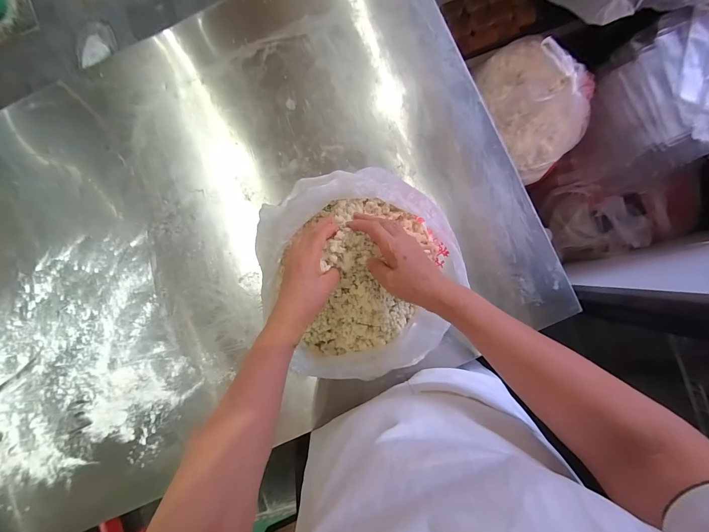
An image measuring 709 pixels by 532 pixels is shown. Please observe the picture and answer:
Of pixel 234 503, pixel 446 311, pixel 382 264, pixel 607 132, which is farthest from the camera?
pixel 607 132

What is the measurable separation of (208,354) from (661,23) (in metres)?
1.137

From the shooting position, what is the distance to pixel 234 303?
0.583m

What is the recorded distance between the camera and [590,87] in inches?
28.41

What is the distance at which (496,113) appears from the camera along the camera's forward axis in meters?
0.751

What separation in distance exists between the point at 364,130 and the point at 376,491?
536 mm

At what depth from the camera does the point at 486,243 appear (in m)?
0.571

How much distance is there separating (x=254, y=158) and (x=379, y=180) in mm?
291

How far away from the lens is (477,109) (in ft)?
1.859

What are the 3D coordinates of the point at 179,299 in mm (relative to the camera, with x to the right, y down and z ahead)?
(-322, 62, 574)

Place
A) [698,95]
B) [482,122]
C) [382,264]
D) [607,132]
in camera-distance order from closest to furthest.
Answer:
[382,264] → [482,122] → [698,95] → [607,132]

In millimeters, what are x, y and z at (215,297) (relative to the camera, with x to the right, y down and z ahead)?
(-256, 58, 578)

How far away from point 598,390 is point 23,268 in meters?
0.910

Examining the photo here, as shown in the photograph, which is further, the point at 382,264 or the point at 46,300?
the point at 46,300

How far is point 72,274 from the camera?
593mm

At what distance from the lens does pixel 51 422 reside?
595 mm

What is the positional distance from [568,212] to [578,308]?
0.547m

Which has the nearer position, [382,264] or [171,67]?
[382,264]

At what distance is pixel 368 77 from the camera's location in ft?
1.879

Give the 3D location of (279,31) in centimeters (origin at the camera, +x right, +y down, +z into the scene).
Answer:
(-14.0, -43.8, 58.4)

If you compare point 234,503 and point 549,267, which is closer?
point 234,503

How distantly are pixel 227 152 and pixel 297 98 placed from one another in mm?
165

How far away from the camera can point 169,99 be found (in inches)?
23.21
